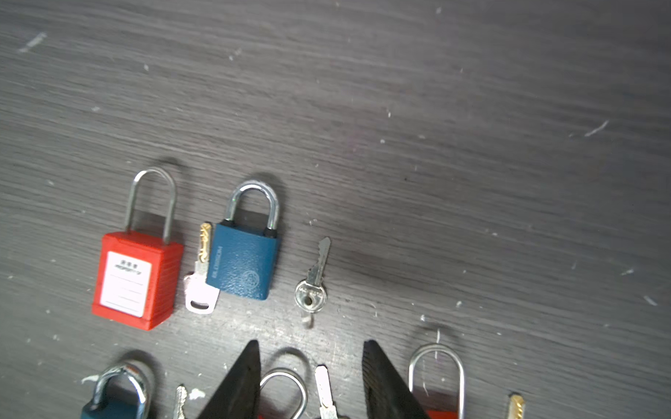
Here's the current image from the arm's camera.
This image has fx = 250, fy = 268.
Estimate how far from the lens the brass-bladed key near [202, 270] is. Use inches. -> 5.8
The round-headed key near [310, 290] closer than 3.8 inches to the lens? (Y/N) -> N.
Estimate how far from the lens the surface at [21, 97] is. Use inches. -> 5.8
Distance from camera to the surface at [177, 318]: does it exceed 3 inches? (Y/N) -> Y.
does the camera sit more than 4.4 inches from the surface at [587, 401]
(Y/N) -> Y.
